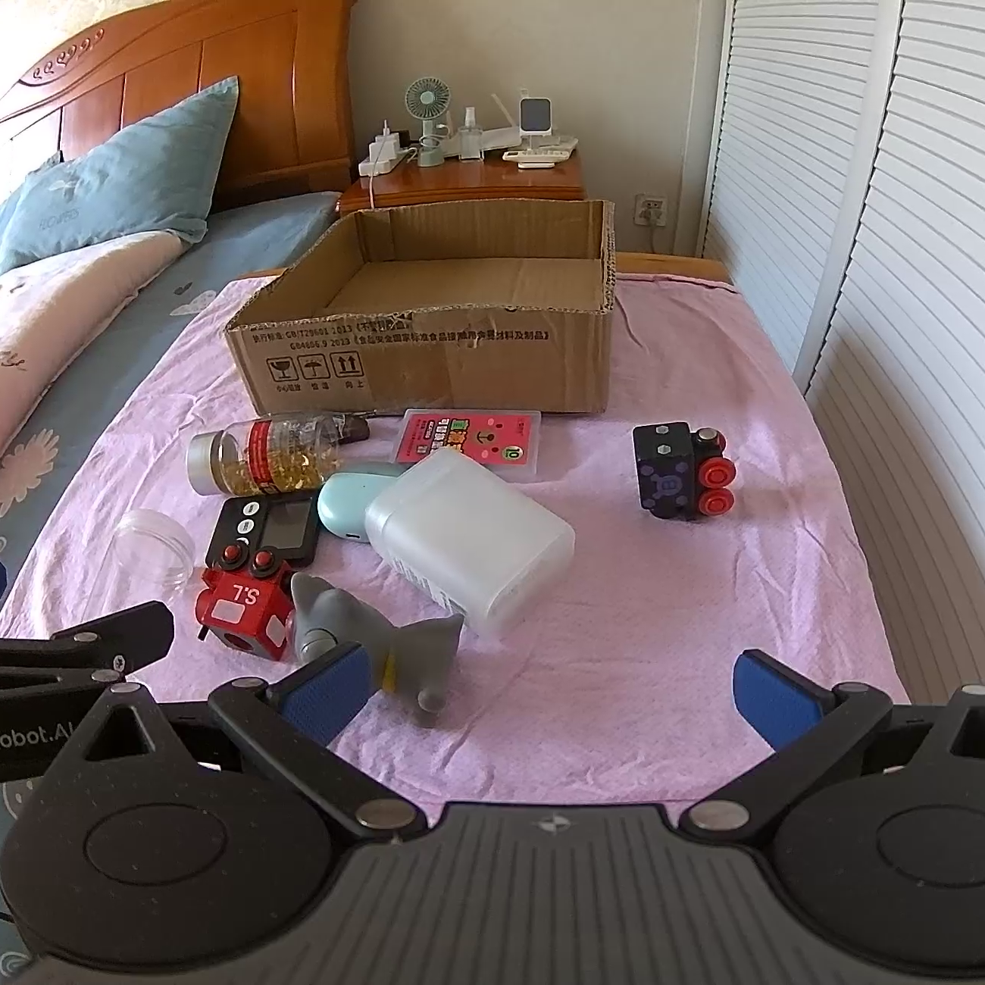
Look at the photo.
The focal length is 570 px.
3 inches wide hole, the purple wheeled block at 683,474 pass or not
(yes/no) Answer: yes
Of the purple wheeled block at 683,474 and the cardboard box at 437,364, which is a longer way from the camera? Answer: the cardboard box
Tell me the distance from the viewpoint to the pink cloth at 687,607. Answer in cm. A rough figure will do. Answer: approximately 27 centimetres
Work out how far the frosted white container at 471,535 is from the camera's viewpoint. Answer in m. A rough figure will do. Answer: approximately 0.25 metres
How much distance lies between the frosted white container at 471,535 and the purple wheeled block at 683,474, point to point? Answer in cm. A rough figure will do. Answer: approximately 11 centimetres
